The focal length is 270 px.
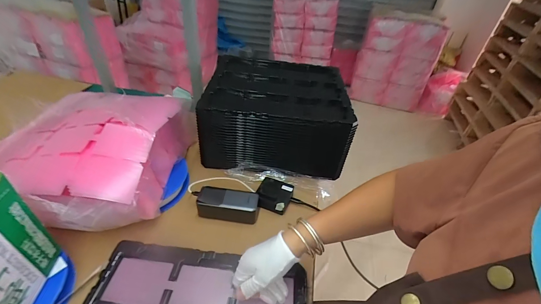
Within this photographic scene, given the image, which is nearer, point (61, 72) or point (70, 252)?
point (70, 252)

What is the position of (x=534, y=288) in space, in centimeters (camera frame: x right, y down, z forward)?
(18.1, 9.4, 18.5)

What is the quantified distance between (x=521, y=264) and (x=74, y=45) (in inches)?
71.81

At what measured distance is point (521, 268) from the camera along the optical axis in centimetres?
19.4

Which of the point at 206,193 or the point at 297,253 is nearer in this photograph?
the point at 297,253

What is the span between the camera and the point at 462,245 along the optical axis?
0.762ft

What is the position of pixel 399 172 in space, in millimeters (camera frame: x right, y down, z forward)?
(215, 35, 448)

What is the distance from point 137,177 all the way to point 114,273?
6.34 inches

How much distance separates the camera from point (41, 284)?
1.403 feet

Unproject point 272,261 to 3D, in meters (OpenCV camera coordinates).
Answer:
(0.003, 0.162, 0.397)

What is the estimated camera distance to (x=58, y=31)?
1451 millimetres

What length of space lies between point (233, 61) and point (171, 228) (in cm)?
55.1

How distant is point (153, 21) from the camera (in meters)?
2.224

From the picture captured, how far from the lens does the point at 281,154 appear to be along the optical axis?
2.234 feet

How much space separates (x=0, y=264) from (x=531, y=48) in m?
2.751

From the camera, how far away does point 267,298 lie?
1.407ft

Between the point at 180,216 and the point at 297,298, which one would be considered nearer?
the point at 297,298

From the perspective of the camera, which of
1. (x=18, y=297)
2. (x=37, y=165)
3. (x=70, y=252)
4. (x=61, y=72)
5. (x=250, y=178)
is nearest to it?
(x=18, y=297)

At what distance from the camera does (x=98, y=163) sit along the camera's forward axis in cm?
46.7

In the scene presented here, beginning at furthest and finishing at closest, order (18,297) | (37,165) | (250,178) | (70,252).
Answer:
(250,178), (70,252), (37,165), (18,297)

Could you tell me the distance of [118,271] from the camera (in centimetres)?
45.0

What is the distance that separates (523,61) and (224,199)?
2.420m

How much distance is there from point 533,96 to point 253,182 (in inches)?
99.09
